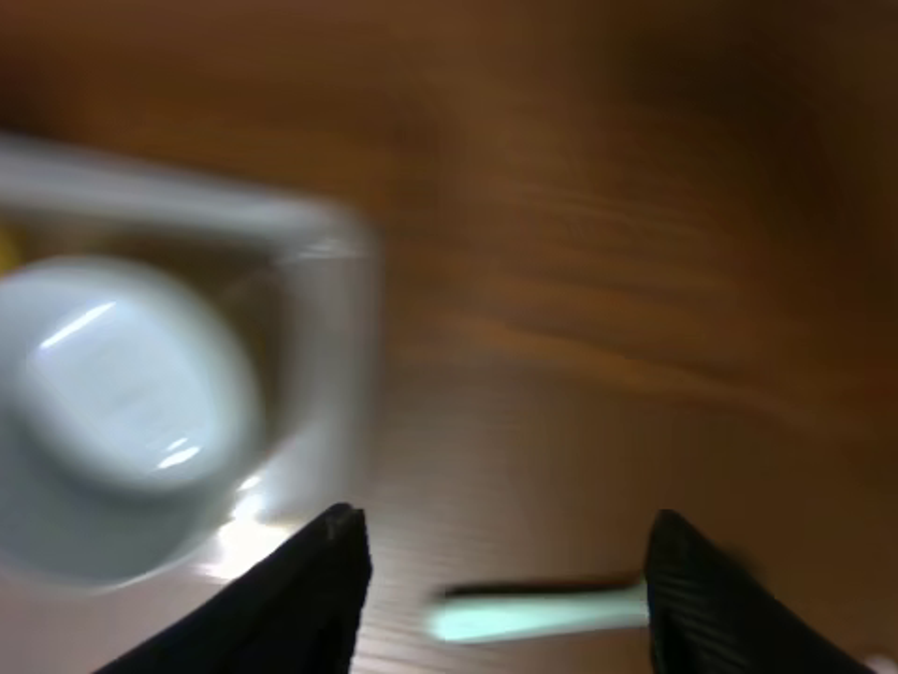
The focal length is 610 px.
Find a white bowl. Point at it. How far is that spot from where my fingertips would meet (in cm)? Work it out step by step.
Where the fingertips would meet: at (498, 557), depth ~ 9.5 cm
White bowl: at (86, 401), depth ~ 25.8 cm
Ahead = object depth - fingertip depth = 25.8 - 9.5 = 16.3 cm
Right of the fingertips ~ -17.7 cm
Down from the fingertips ~ -0.6 cm
Distance = sqrt(ahead**2 + right**2 + down**2) = sqrt(16.3**2 + (-17.7)**2 + (-0.6)**2) = 24.1 cm
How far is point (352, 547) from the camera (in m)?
0.089
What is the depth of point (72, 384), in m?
0.255
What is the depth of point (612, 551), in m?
0.300
